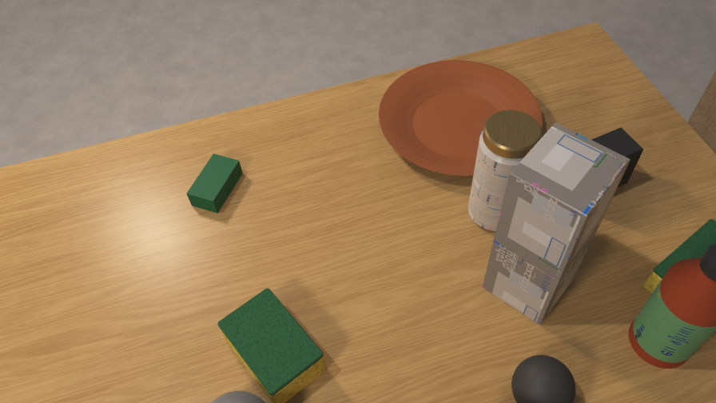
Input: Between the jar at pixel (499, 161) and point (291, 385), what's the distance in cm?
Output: roughly 29.4cm
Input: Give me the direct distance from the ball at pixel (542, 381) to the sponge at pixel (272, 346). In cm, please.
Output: roughly 24.9cm
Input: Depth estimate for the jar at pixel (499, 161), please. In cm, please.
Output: roughly 61.0cm
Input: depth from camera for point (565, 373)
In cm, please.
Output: roughly 54.9cm
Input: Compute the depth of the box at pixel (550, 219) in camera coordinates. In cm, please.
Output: roughly 51.2cm
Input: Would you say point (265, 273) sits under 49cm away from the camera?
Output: no
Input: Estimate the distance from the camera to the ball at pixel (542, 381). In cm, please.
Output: roughly 54.1cm
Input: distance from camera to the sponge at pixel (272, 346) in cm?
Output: roughly 58.8cm
